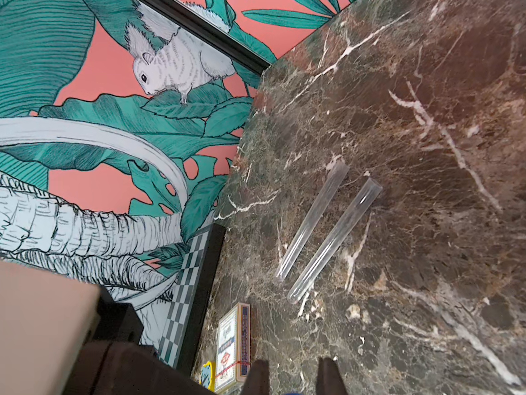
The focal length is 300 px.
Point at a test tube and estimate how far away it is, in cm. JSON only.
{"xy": [371, 189], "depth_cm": 27.2}
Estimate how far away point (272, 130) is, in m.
0.55
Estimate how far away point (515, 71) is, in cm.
20.7
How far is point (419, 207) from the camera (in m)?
0.24
